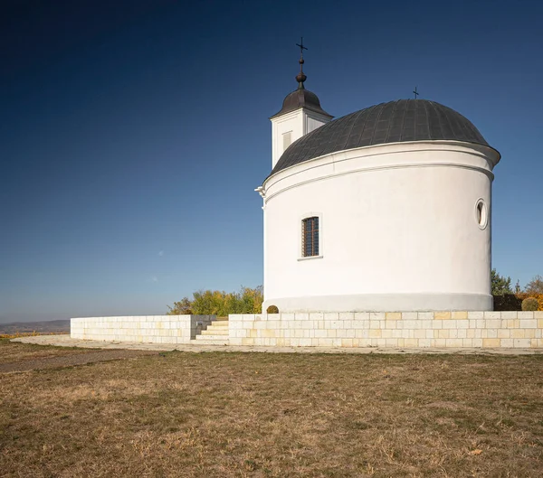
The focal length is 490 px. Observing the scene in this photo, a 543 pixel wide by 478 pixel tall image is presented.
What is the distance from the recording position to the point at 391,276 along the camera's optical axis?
57.0ft

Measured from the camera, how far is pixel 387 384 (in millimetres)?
8219

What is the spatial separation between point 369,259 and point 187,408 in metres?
11.9

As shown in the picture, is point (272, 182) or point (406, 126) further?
point (272, 182)

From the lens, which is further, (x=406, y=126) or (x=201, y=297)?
(x=201, y=297)

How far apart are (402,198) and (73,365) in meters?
11.9

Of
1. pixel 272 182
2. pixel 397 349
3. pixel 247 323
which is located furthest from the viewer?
pixel 272 182

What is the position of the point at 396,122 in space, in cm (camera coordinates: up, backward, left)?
(443, -1852, -475)

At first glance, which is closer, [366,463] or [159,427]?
[366,463]

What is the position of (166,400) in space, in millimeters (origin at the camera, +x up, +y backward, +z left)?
(-2500, -7535, 1613)

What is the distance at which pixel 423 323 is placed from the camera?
13789 millimetres

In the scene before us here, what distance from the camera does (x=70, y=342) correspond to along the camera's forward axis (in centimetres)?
2053

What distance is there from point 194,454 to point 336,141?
15929 millimetres

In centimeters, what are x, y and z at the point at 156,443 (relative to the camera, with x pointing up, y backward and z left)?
(-230, -550, 130)

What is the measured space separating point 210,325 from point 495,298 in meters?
14.2

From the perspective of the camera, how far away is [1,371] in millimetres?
11578

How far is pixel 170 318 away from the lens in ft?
59.9

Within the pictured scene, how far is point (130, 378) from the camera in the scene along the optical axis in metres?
9.68

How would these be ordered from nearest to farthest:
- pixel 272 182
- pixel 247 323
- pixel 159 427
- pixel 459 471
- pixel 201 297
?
pixel 459 471, pixel 159 427, pixel 247 323, pixel 272 182, pixel 201 297

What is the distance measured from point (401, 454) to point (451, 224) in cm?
1369

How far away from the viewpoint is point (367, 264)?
699 inches

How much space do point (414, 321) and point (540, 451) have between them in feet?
29.9

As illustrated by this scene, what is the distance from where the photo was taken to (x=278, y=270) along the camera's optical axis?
21.2m
